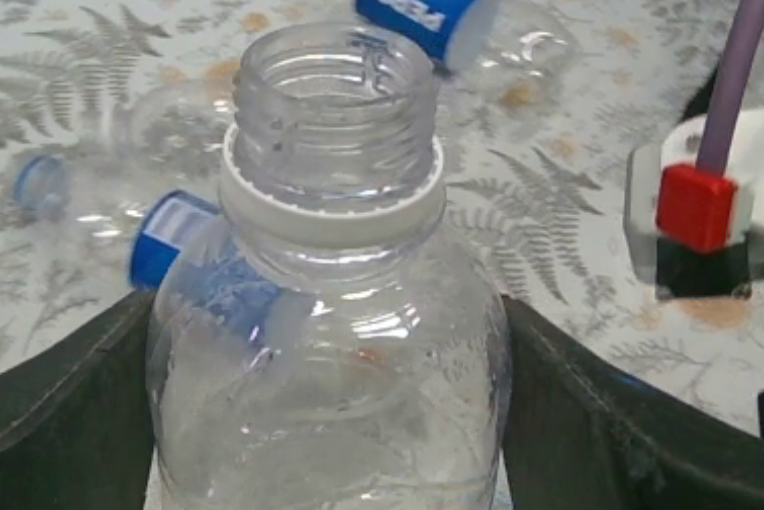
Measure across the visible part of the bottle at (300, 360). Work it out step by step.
True span ≈ 5.7 cm
Edges: (148, 360), (508, 360)
Apparent span = 508 − 148 = 360 px
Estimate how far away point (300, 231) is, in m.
0.102
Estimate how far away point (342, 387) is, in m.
0.110
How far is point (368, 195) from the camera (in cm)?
9.9
